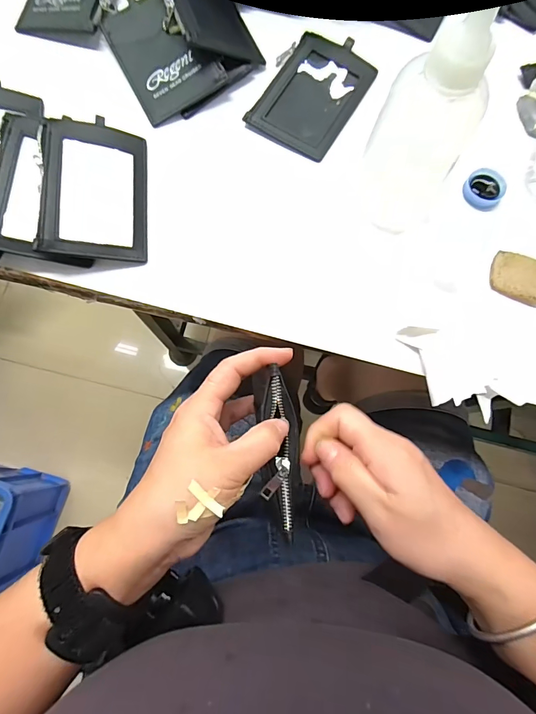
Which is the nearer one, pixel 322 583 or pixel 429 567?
pixel 429 567

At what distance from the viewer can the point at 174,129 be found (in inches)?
12.27

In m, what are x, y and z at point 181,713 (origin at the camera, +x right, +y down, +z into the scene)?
(-0.034, 0.140, 0.147)

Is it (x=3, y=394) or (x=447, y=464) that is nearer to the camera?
(x=447, y=464)

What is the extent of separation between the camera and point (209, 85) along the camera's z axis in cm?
30.7

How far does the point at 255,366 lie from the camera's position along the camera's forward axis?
0.240 meters

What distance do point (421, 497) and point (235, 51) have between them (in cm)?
36.9

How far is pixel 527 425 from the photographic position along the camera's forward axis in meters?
0.988

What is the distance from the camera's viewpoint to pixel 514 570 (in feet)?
0.624

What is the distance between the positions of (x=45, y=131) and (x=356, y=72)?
0.837ft

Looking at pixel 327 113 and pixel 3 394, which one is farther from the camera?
pixel 3 394

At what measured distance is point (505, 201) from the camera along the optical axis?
298 mm

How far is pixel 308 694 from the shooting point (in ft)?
0.512

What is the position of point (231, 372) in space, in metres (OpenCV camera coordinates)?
(-0.023, 0.010, 0.232)

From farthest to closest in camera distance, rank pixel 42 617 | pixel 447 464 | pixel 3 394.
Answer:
1. pixel 3 394
2. pixel 447 464
3. pixel 42 617

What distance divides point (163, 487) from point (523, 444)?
3.114 feet

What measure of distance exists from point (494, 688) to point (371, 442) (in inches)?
4.91

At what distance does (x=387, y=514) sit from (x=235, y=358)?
12.3 cm

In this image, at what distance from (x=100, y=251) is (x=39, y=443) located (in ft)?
3.177

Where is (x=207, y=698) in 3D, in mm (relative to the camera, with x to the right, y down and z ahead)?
(-24, 138, 151)

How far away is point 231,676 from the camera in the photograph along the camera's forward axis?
159 millimetres

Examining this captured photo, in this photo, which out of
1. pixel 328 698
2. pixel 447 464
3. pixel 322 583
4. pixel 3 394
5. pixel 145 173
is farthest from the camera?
pixel 3 394

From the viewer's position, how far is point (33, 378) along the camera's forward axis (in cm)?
104.5
